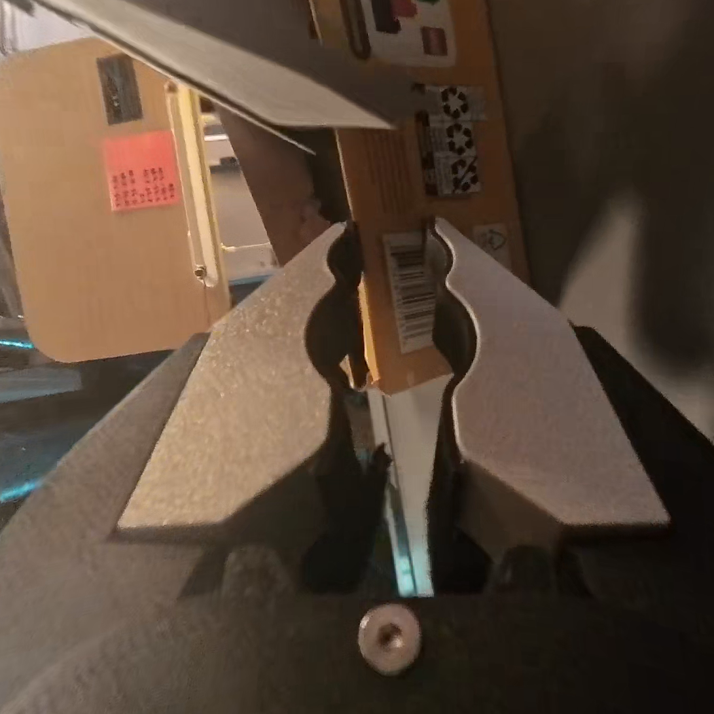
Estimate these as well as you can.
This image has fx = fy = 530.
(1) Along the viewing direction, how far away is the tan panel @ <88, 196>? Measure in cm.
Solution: It's about 57.6 centimeters away.
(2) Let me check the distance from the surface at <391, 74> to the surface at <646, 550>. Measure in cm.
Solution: They're about 13.2 centimeters apart.
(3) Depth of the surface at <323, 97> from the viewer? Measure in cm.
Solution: Approximately 9.5 centimeters.
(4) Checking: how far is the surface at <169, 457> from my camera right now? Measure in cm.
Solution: The surface at <169, 457> sits about 7.7 centimeters away.
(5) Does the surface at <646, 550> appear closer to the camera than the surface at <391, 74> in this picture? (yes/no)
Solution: yes
